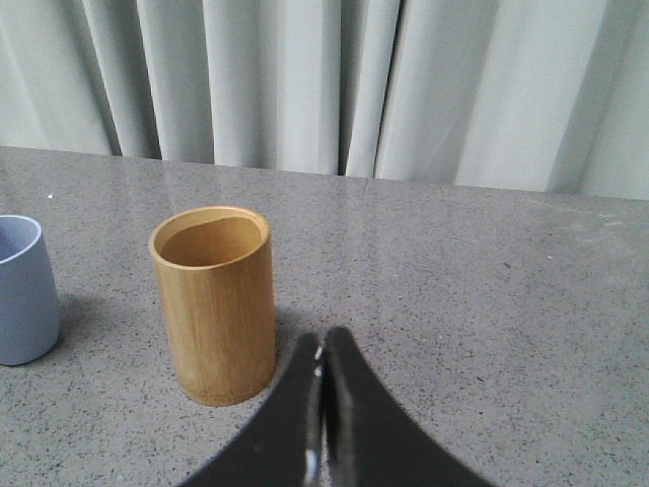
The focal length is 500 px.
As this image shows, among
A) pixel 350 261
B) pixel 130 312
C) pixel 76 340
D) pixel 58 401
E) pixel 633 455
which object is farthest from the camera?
pixel 350 261

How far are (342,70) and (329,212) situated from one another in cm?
19.8

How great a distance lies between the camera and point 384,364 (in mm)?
414

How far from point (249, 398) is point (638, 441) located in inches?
11.03

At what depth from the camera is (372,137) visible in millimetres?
692

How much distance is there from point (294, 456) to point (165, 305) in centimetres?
28.5

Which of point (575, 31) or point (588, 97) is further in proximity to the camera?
point (588, 97)

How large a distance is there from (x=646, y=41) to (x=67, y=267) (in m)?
0.709

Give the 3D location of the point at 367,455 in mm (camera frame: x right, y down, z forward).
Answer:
(6, 29, 66)

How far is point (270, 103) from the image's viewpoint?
0.718m

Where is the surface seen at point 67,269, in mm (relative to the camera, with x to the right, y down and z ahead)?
(-262, 39, 519)

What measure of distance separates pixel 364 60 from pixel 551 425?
465mm

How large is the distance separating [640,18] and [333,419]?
0.693 m

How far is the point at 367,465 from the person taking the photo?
6.4cm

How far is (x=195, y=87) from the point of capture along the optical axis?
732mm

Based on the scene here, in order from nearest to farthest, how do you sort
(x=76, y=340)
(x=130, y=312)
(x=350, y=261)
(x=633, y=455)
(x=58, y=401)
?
(x=633, y=455) < (x=58, y=401) < (x=76, y=340) < (x=130, y=312) < (x=350, y=261)

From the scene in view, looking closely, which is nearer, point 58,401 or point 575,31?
point 58,401

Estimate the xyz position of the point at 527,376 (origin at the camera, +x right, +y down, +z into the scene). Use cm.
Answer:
(16.6, 11.7, 40.5)

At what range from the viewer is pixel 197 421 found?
14.32 inches

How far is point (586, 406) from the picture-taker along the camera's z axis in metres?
0.381

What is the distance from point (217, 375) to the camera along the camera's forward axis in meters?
0.355

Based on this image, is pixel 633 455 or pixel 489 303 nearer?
pixel 633 455

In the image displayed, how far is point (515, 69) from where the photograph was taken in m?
0.636
